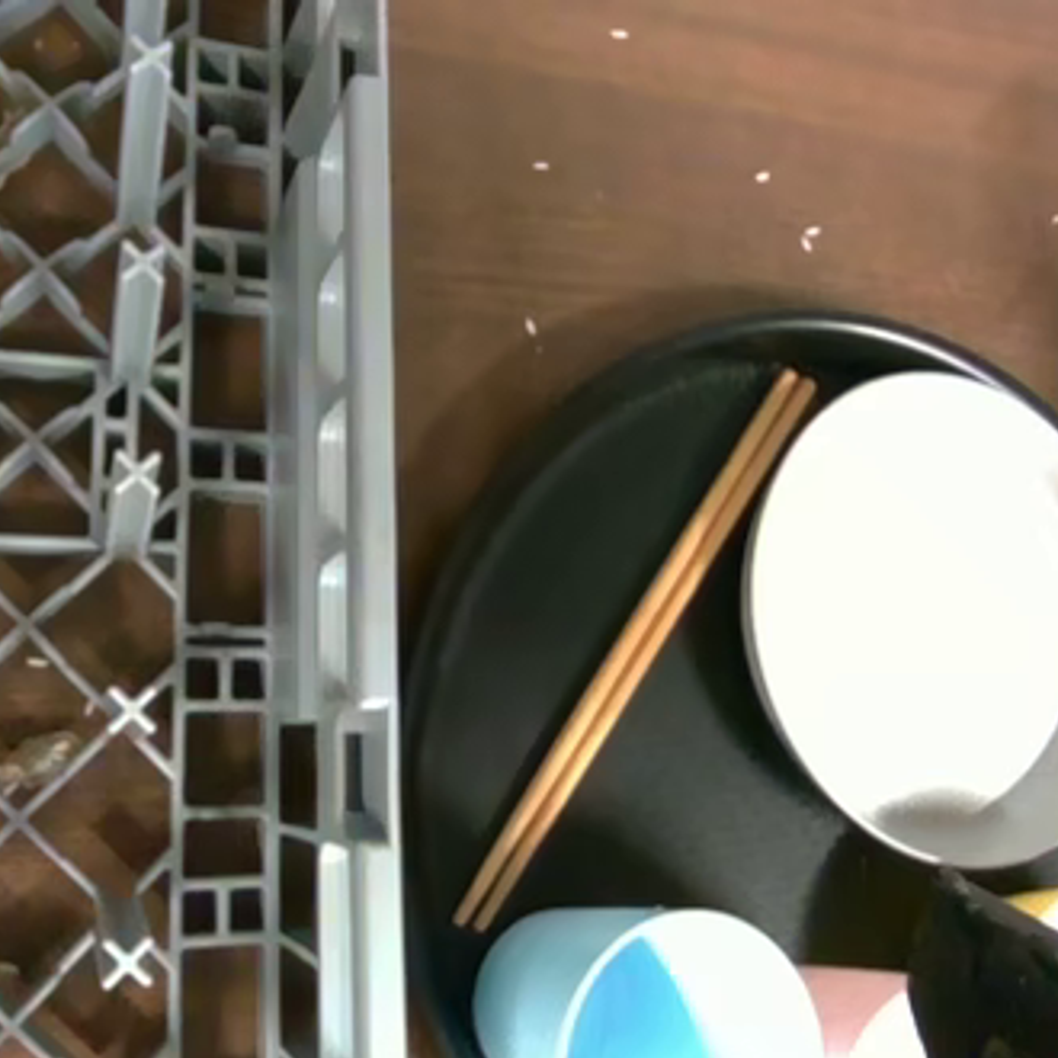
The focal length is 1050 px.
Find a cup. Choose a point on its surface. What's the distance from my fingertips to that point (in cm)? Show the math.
Where the fingertips would meet: pixel (411, 946), depth ≈ 9.5 cm
Cup: pixel (646, 1008), depth ≈ 30.5 cm
Ahead = object depth - fingertip depth = 30.5 - 9.5 = 21.0 cm
Right of the fingertips ≈ 6.7 cm
Down from the fingertips ≈ 9.3 cm
Straight-line distance = √(ahead² + right² + down²) = √(21.0² + 6.7² + 9.3²) = 23.9 cm
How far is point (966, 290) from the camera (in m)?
0.450
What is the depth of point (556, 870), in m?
0.346
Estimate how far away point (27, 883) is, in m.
0.294
